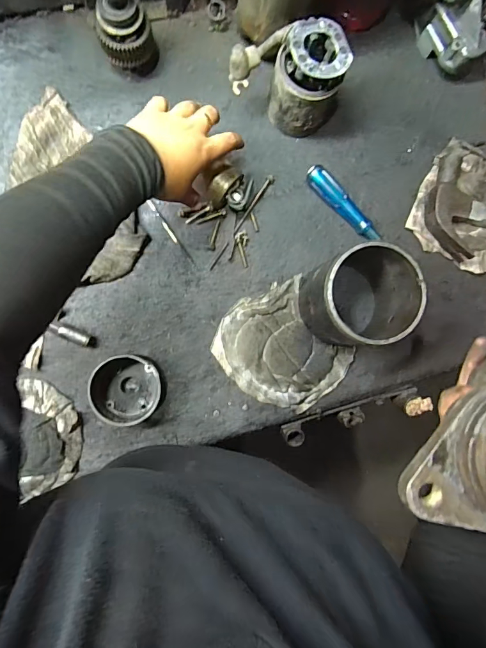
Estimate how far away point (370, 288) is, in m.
0.41
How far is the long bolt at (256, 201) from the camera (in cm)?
50.9
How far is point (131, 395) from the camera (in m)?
0.45
